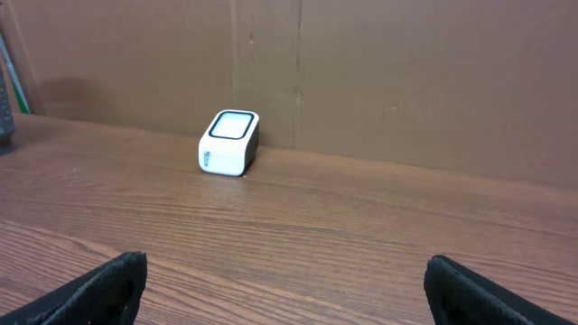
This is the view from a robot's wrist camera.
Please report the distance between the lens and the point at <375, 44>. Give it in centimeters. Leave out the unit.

52.5

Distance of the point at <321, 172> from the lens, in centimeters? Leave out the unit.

55.7

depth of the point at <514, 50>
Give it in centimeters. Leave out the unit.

46.9

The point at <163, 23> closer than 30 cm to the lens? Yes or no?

no

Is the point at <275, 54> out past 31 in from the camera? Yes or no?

no

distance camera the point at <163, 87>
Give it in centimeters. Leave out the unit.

69.2

